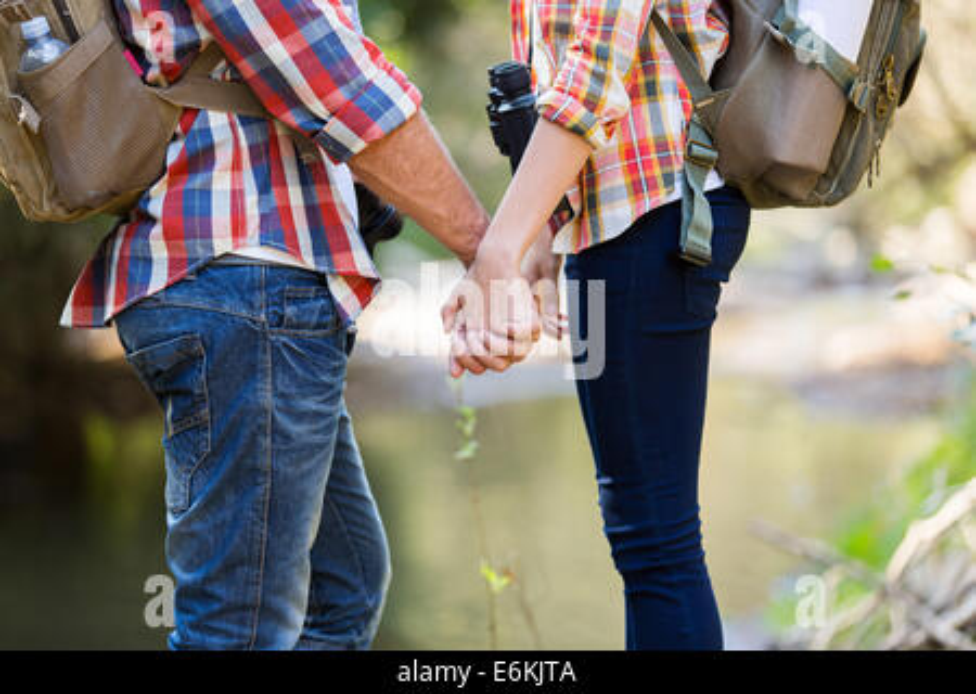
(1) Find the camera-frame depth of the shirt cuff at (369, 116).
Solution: roughly 213.9 centimeters
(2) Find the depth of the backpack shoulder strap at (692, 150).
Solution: roughly 224.6 centimeters
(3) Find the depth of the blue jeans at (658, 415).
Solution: roughly 228.1 centimeters
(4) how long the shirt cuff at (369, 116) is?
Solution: roughly 13.1 centimeters
